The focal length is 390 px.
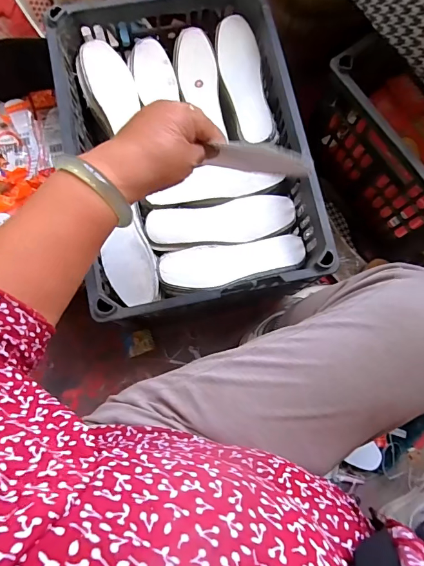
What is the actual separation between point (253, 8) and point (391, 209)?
414 millimetres

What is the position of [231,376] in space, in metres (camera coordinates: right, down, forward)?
(0.018, 0.087, 0.360)

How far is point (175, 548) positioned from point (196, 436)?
17.4 centimetres

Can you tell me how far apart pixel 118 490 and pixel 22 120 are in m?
0.820

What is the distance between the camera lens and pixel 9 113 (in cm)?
78.4

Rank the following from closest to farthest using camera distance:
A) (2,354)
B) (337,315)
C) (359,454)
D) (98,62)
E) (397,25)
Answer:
(2,354)
(337,315)
(397,25)
(98,62)
(359,454)

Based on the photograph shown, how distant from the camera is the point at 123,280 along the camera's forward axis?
569 mm

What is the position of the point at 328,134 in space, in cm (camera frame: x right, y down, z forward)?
(22.8, -28.9, 75.3)

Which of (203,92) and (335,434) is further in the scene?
(203,92)

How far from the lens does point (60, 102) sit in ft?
1.832

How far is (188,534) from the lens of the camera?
0.178m

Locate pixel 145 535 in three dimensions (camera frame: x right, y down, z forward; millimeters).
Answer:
(-29, 111, 170)

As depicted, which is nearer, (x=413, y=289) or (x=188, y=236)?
(x=413, y=289)

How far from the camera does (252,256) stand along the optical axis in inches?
24.25

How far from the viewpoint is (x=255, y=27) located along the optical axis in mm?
637

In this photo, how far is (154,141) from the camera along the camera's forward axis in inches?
12.23

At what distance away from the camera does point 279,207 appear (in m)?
0.623

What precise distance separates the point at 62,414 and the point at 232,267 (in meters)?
0.406

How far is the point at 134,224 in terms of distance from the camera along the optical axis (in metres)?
0.588

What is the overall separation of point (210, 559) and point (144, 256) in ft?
1.467

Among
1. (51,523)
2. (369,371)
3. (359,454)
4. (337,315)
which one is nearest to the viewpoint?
(51,523)

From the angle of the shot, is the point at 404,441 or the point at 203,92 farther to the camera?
the point at 404,441

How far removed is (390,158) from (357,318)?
399mm
